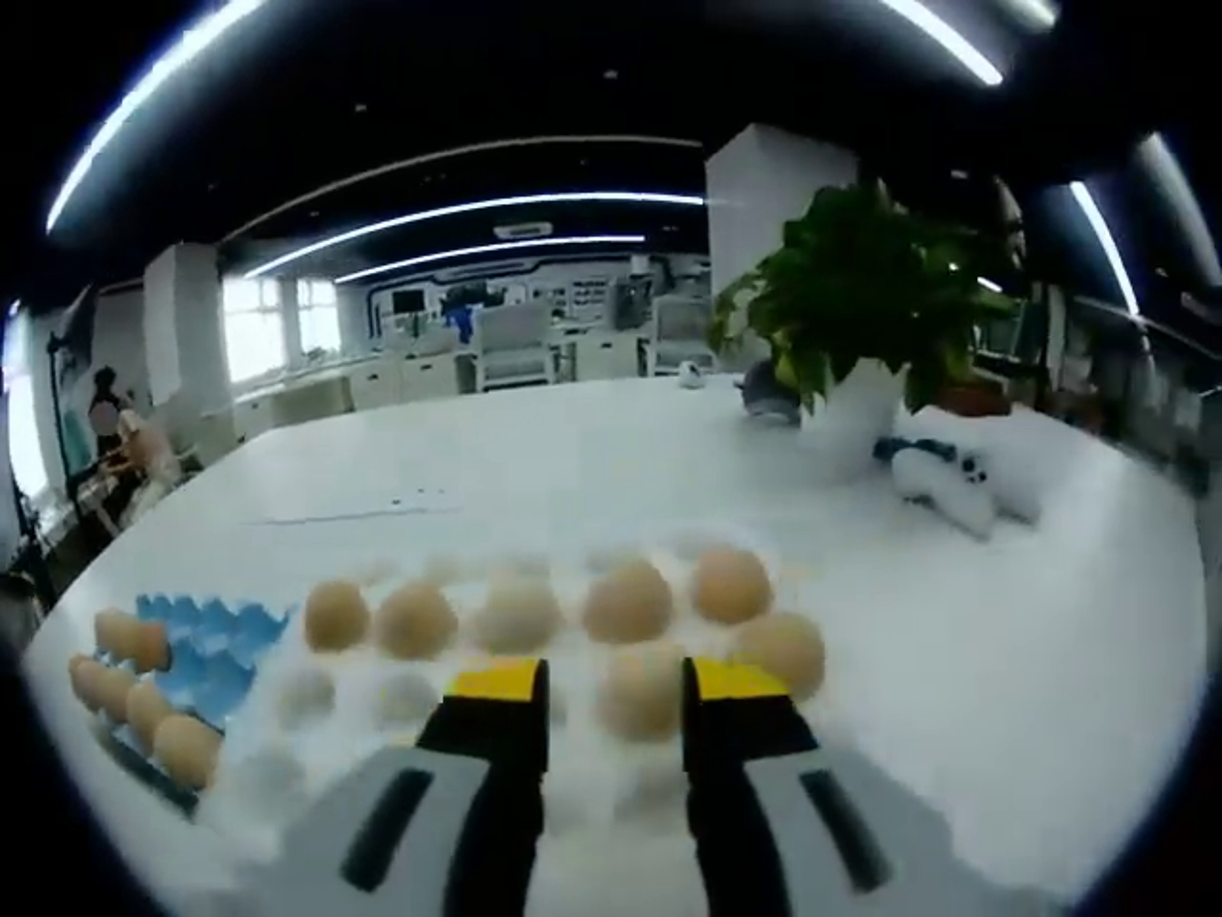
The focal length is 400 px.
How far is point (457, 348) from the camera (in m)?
2.415
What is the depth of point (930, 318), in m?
0.296
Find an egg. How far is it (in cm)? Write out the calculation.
Position in the image: (631, 602)
Edges: (587, 600), (673, 600)
Size in pixels = 673 - 587 = 86 px
Real size ≈ 4.0 cm
Distance from the camera = focal length * real size / size in pixels = 400 * 4.0 / 86 = 18.6 cm
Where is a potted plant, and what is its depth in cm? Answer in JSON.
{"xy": [867, 304], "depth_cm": 31.0}
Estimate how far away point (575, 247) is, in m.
6.062
